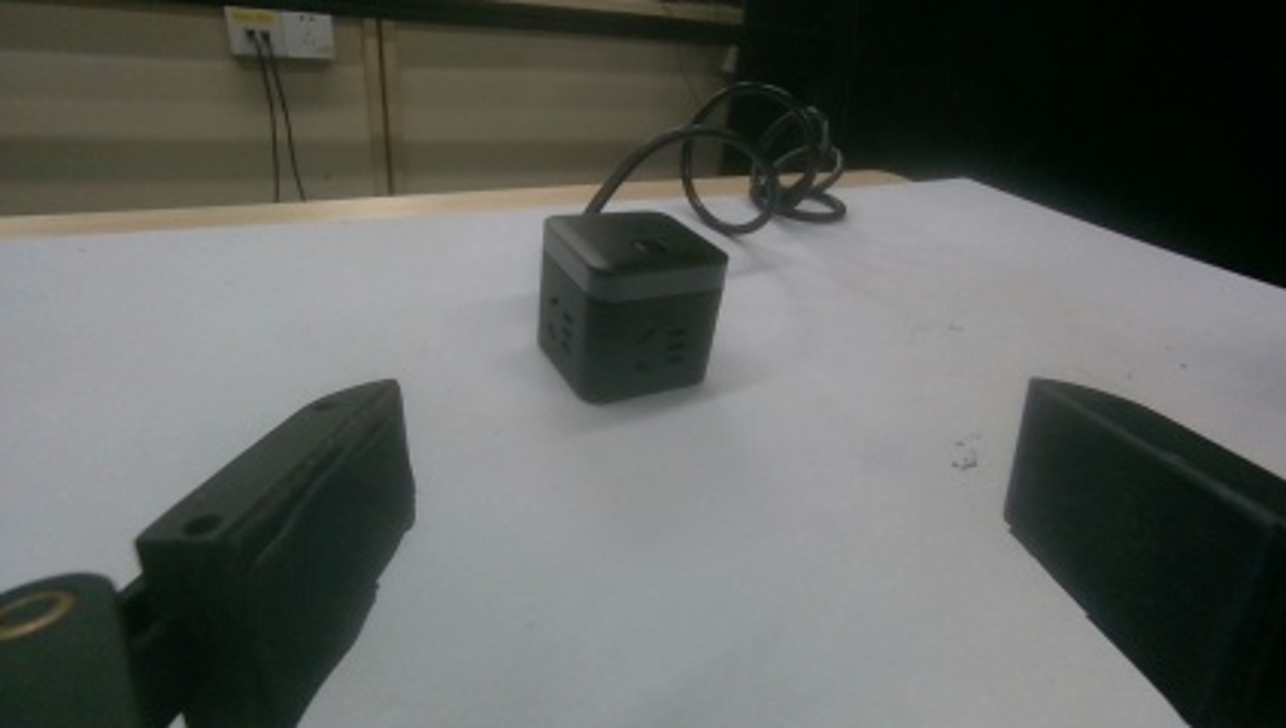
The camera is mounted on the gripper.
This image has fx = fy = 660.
the black cube-shaped power socket width (real): 74 millimeters
